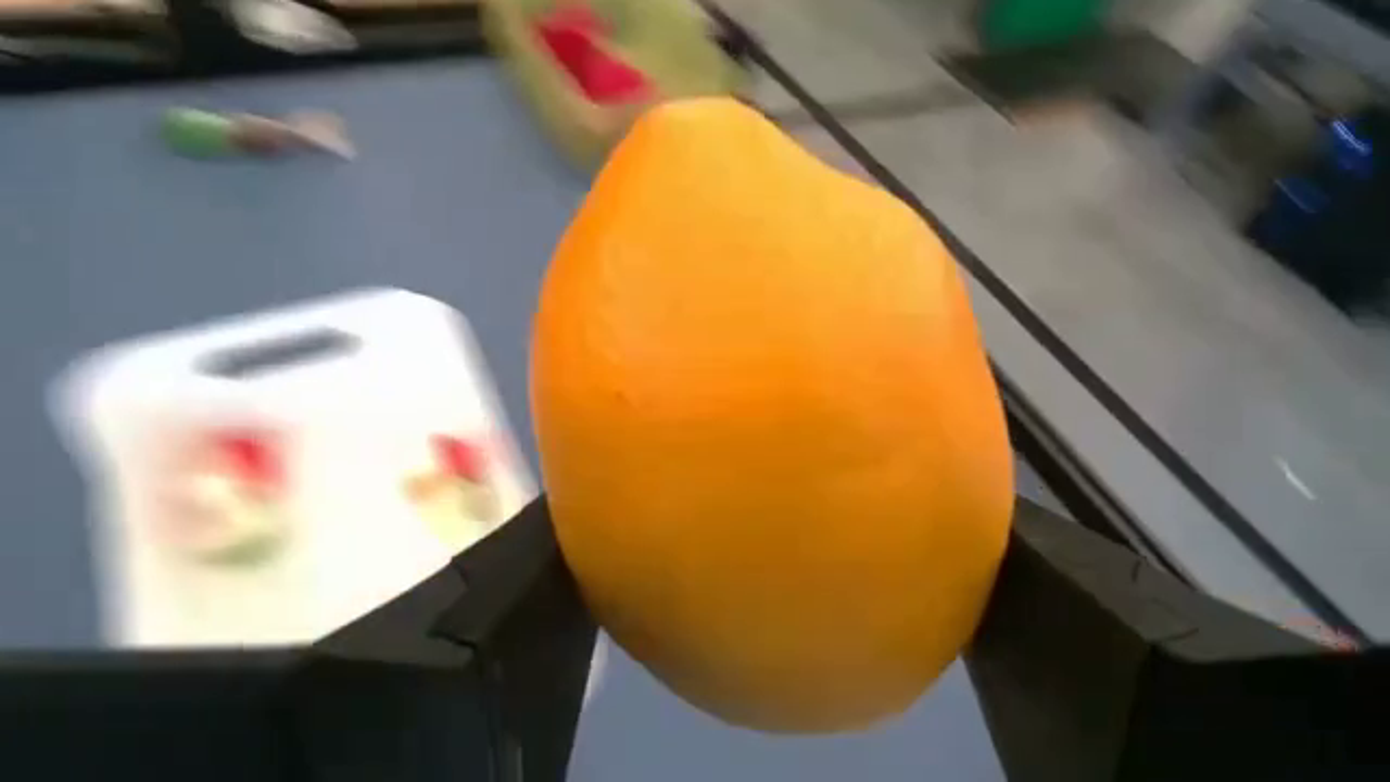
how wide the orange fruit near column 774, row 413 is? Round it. The orange fruit near column 774, row 413: about 6 cm.
